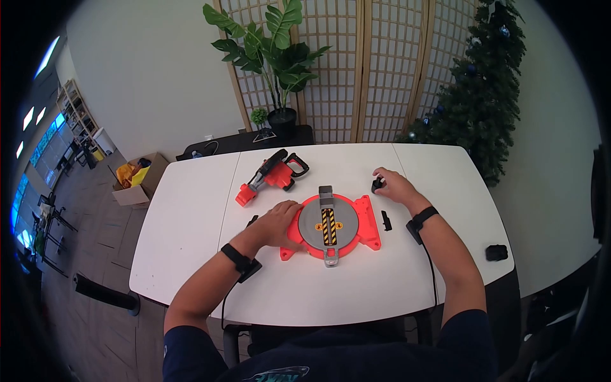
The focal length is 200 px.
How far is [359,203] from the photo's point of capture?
0.513 meters

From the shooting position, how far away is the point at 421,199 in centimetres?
41.5

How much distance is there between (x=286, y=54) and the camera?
0.854 metres

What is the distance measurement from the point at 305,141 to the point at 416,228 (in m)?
0.983

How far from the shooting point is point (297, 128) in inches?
47.46

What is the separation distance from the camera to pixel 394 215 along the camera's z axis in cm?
52.4

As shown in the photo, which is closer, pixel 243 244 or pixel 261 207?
pixel 243 244

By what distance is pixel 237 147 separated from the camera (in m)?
1.204

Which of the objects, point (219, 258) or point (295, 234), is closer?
point (219, 258)

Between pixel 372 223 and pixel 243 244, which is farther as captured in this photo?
pixel 372 223

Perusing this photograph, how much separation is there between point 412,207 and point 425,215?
0.131ft

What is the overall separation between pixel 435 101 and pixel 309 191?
48.10 inches

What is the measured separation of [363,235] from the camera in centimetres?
46.3

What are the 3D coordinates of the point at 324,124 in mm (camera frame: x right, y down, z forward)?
(103, -491, 1318)

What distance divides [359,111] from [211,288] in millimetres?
1269

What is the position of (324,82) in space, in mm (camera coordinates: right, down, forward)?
(89, -685, 1060)

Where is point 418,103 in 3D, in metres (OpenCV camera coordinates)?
(0.778, -0.650, 1.130)

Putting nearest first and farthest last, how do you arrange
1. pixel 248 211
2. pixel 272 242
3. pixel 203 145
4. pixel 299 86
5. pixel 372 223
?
pixel 272 242, pixel 372 223, pixel 248 211, pixel 299 86, pixel 203 145

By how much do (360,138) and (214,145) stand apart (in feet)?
3.554

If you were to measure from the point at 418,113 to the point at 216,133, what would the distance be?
5.211 feet

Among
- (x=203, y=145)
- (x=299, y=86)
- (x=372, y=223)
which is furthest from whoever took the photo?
(x=203, y=145)

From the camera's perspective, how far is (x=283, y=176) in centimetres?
57.2

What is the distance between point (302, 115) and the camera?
1265 millimetres
